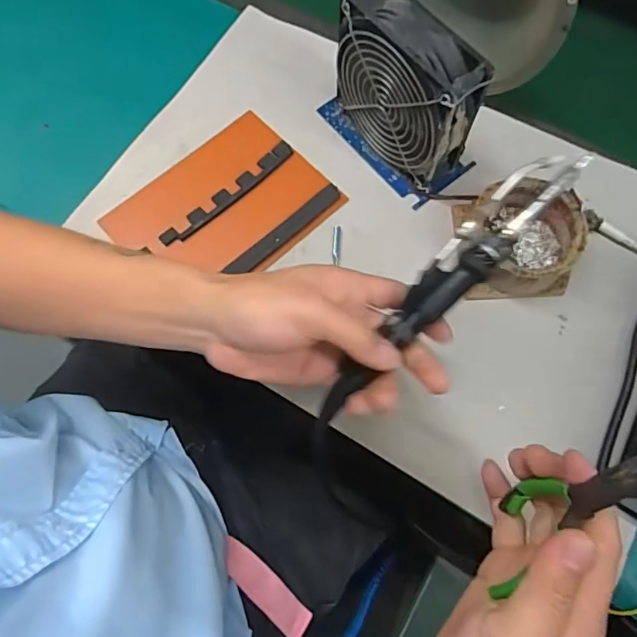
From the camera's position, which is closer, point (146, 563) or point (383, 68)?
point (146, 563)

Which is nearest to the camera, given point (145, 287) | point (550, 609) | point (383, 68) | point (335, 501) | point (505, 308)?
point (550, 609)

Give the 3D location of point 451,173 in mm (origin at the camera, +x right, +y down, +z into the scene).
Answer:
(117, -128, 437)

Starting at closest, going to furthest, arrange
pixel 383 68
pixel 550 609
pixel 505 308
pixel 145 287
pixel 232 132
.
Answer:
pixel 550 609 → pixel 145 287 → pixel 383 68 → pixel 505 308 → pixel 232 132

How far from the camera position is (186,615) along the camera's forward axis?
0.327m

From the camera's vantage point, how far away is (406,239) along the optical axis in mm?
428

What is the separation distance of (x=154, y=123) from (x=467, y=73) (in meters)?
0.279

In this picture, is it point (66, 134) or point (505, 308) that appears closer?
point (505, 308)

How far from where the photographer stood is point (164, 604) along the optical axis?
12.41 inches

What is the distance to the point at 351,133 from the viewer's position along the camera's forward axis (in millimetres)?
451

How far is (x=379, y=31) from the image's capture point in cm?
34.3

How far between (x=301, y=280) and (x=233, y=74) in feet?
0.937

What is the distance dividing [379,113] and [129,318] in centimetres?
25.2

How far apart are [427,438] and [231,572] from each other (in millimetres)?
256

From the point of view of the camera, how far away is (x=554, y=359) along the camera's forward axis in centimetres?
39.1

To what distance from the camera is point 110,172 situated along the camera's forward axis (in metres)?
0.441

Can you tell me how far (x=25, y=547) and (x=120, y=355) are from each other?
377 mm

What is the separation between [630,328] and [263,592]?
1.336 feet

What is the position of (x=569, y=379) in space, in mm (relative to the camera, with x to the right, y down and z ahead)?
(190, 46, 384)

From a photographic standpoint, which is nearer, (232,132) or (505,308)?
(505,308)

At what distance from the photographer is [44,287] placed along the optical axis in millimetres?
326

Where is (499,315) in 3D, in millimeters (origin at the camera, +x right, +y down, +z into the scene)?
(145, -3, 403)

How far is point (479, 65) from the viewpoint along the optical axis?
1.081ft
